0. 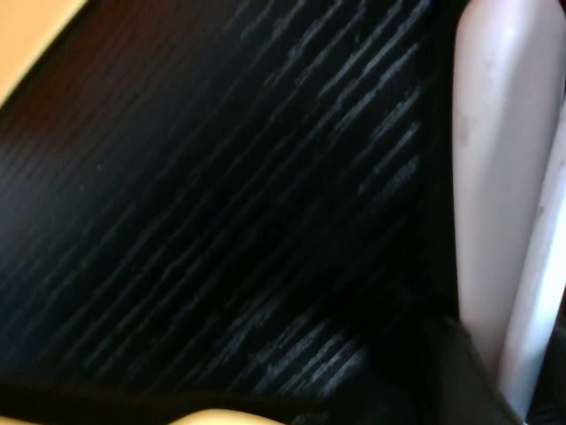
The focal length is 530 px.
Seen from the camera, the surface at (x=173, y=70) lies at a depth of 11.0 cm.
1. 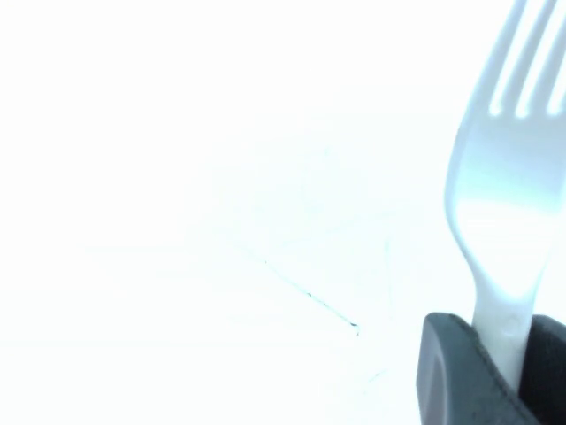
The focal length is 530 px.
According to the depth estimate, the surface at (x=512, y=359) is 11.0 cm from the camera.
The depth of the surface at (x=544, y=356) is 10.0 cm.
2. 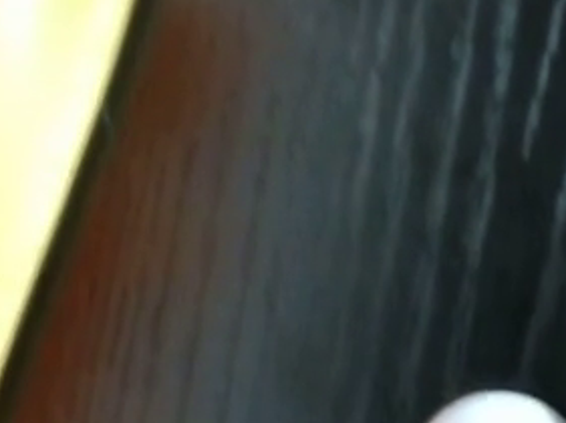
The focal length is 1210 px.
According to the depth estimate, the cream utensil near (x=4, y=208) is 16.3 cm from the camera.
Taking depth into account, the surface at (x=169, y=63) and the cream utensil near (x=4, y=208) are 2.9 cm apart.
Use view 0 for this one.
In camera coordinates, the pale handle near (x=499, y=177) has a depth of 11.0 cm.
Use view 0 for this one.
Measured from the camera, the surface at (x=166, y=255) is 11.7 cm away.
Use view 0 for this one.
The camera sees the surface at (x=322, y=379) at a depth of 8.3 cm.
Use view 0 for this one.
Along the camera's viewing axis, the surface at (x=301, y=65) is 11.0 cm out.
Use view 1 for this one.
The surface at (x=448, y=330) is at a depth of 10.0 cm.
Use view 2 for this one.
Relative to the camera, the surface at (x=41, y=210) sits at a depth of 16.4 cm.
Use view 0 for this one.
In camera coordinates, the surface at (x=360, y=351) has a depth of 12.0 cm.
